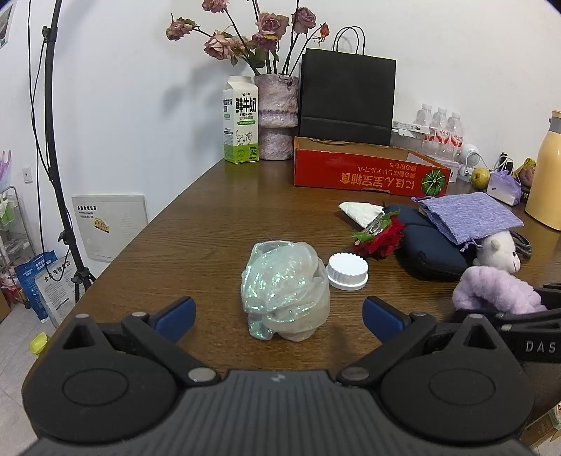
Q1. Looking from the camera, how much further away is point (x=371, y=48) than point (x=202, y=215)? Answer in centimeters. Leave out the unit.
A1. 26.2

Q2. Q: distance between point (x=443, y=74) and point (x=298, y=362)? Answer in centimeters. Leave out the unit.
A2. 94.2

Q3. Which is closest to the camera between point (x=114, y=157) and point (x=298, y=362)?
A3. point (x=298, y=362)

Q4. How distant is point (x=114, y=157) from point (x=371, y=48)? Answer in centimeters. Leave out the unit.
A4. 97.6

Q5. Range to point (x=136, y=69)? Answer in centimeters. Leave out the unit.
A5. 67.4

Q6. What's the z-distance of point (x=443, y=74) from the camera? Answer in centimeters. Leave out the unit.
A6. 62.3

